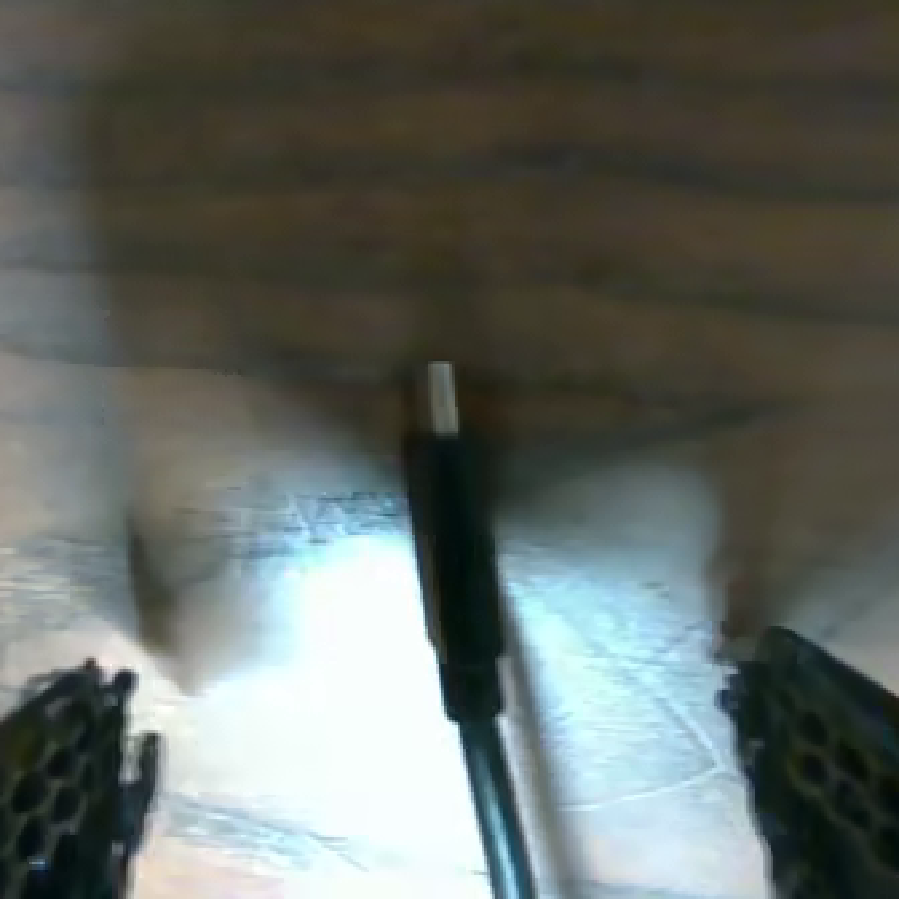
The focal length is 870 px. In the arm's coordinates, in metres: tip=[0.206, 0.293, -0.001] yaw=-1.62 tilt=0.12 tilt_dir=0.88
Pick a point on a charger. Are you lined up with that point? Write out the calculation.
Charger: at (456, 565)
Spot straight below the gripper: (412, 667)
Gap right in the picture: about 0.005 m
Gap up in the picture: about 0.021 m
Picture right, in the arm's axes = (cos(yaw), sin(yaw)) = (cos(-1.62), sin(-1.62)) = (-0.049, -0.999)
Picture up, in the arm's axes = (-sin(yaw), cos(yaw)) = (0.999, -0.049)
Move = gap right * picture right + gap up * picture up = 0.005 * (-0.049, -0.999) + 0.021 * (0.999, -0.049) = (0.021, -0.006) m
Target = tip + move = (0.206, 0.293) + (0.021, -0.006) = (0.227, 0.287) m
Distance to move = sqrt(0.021^2 + (-0.006)^2) = 0.022 m
Lined up (within 0.02 m)? 0.022 >= 0.02, so no
